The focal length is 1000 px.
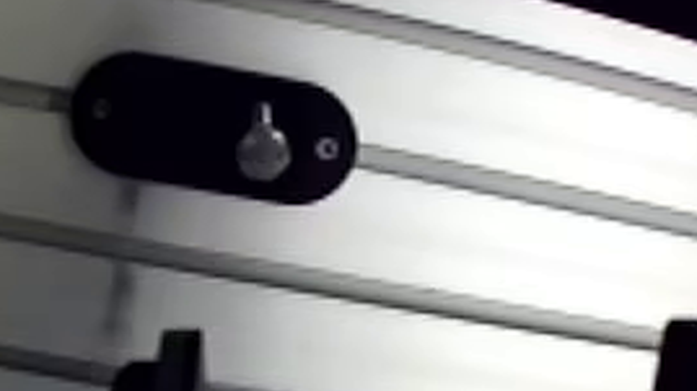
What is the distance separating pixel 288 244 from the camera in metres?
0.373

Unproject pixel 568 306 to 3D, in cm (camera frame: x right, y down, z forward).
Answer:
(8.9, 4.4, 39.2)

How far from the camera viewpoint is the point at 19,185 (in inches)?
13.97

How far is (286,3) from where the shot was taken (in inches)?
14.55

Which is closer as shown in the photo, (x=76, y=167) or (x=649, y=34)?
(x=76, y=167)

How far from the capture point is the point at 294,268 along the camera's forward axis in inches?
14.86

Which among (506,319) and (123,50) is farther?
(506,319)

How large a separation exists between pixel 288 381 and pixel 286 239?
0.181ft

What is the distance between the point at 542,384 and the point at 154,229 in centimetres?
16.7

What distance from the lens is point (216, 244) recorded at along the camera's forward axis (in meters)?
0.368

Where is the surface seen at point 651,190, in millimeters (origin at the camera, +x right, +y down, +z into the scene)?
(124, -3, 394)

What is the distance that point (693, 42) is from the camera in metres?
0.391

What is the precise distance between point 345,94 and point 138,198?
8.6 centimetres

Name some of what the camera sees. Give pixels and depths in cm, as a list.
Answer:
- bolt [262,143]: 31.4 cm
- black oval holder [154,117]: 35.1 cm

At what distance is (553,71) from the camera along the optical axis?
1.273 ft

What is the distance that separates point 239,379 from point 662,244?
0.589 ft

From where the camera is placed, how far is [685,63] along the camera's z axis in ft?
1.283
